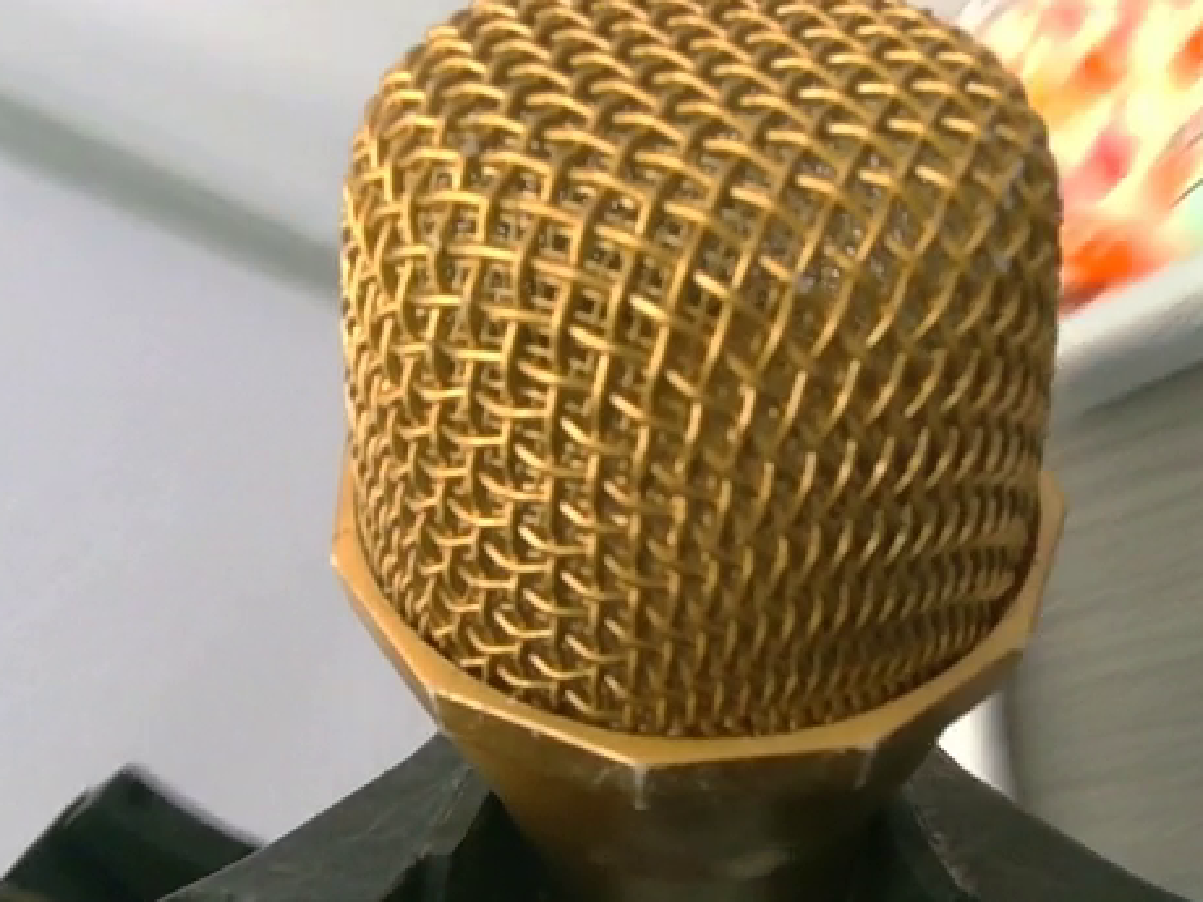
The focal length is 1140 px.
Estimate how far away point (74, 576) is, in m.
0.74
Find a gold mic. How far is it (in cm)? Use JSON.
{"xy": [702, 500], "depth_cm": 6.8}
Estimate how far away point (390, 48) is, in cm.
70.6
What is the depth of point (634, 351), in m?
0.07
